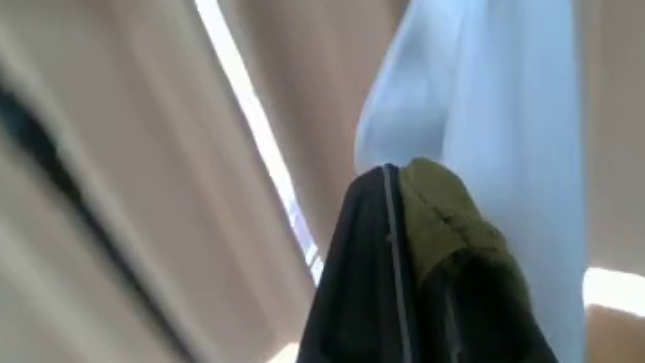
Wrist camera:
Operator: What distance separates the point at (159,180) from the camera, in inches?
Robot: Approx. 32.2 in
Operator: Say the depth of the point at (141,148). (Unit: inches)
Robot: Approx. 30.9 in
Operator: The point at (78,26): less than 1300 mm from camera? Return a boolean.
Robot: True
